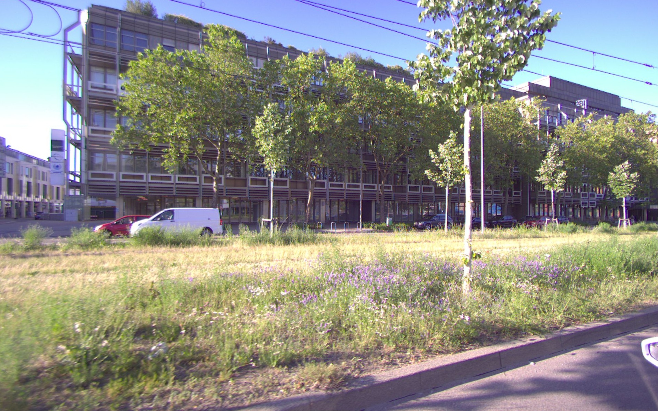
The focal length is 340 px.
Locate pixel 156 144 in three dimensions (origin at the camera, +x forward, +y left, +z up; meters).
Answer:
(35.14, 18.25, 6.35)

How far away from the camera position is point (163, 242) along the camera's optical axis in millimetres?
12507

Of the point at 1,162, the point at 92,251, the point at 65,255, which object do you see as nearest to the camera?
the point at 65,255

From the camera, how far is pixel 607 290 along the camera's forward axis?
18.1 ft

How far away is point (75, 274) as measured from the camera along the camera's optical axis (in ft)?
21.0

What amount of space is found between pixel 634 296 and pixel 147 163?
3842 cm

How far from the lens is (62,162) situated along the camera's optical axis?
3220 cm

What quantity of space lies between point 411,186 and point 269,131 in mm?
37818

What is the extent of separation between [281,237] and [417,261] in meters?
7.14

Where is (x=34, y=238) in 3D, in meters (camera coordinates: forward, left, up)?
(11.94, 10.52, -1.05)

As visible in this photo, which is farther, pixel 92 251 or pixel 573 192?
pixel 573 192

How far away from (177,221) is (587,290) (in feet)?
64.7

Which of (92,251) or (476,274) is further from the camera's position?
(92,251)

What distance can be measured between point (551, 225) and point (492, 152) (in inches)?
1005

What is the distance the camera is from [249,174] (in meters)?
38.3

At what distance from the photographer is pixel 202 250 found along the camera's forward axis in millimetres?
10035

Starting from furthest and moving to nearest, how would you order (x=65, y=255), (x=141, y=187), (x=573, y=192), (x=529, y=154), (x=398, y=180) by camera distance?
(x=573, y=192), (x=398, y=180), (x=529, y=154), (x=141, y=187), (x=65, y=255)

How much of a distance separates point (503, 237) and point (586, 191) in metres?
62.2

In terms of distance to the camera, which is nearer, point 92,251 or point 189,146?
point 92,251

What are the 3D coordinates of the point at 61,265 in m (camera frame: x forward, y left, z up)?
(7.50, 6.00, -1.24)

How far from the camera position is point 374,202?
154 ft

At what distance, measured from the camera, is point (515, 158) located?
1951 inches

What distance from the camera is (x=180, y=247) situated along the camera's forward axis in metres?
11.1
